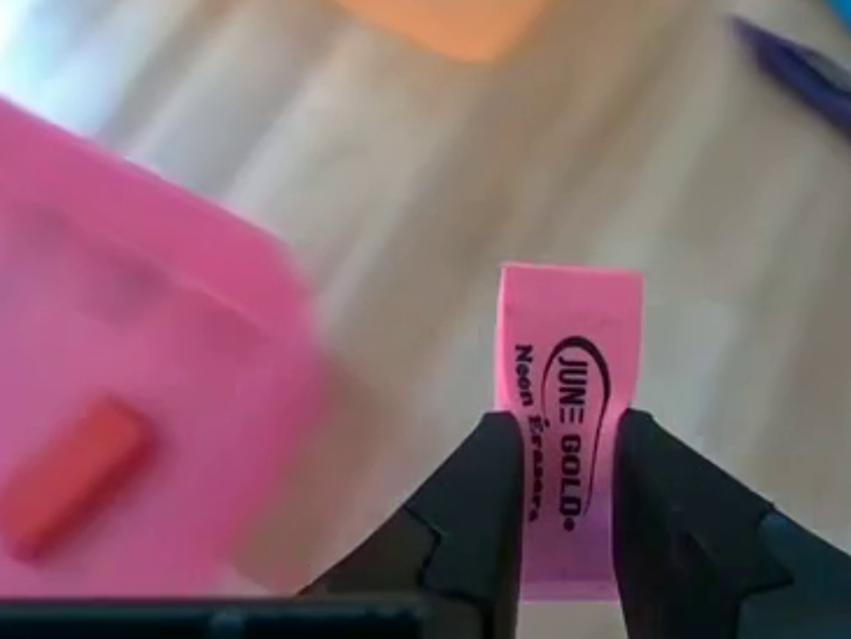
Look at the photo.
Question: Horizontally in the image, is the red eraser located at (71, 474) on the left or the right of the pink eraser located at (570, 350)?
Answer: left

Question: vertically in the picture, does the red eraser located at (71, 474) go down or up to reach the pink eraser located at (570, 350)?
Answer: up

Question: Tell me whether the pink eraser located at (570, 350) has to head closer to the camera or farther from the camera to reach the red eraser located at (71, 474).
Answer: farther

